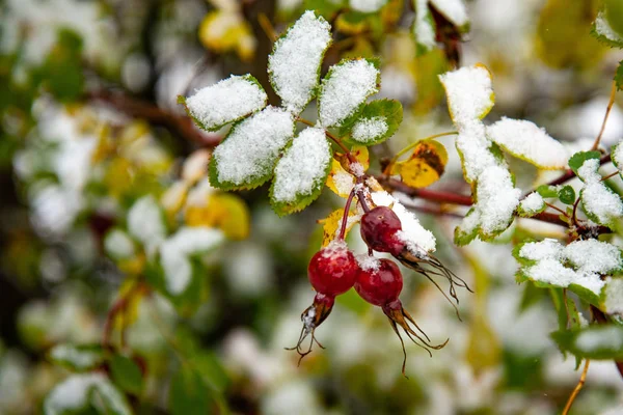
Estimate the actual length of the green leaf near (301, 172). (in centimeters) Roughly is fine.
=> 2
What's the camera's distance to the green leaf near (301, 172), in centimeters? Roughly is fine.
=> 18
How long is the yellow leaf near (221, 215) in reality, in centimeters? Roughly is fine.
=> 3
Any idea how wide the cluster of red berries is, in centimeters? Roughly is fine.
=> 3
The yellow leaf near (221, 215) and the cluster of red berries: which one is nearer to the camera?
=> cluster of red berries
